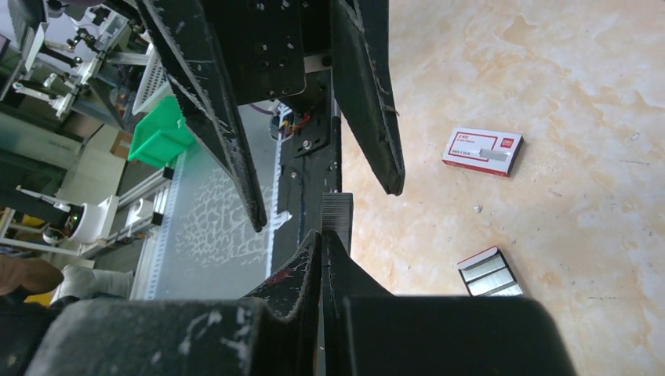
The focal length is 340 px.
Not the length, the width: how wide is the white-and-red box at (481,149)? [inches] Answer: 1.6
